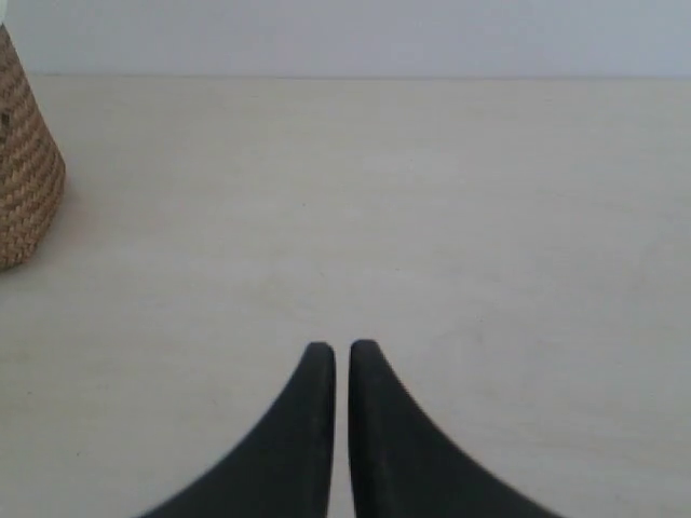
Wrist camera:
Estimate the distance that separates the point at <598, 187> and the point at <649, 471>. (in centimeters) Round it. Use a full sentence.
Answer:
As the crow flies, the point at <598, 187> to the point at <649, 471> is 25 centimeters.
Which is farther from the spot the photo was taken from, the point at <108, 254> or the point at <550, 397>? Use a full sentence.
Answer:
Between the point at <108, 254> and the point at <550, 397>, the one lying at greater depth is the point at <108, 254>.
how far between the point at <550, 397> and the point at <402, 210>
(in centimeters) Round it. Reply in plain English.
Answer:
Straight-line distance, the point at <550, 397> to the point at <402, 210>: 19 centimeters.
What's the camera depth reading for the point at <649, 471>, in centimeters? Round it. Use a full sentence.
Answer:
The range from the camera to the point at <649, 471> is 26 centimeters.
What's the camera depth reading for the point at <402, 210>, in centimeters? Round it. Use a full sentence.
Answer:
Judging by eye, the point at <402, 210> is 44 centimeters from the camera.
Estimate how far the point at <594, 419> lies from the point at <108, 254> in the physical scene. (in centimeters) Round it. Use a full sentence.
Answer:
The distance of the point at <108, 254> from the point at <594, 419> is about 36 centimeters.
The point at <594, 419> vs the point at <598, 187>: is the first one farther from the camera? Write 1 for yes and 0 for no.
Answer:
0
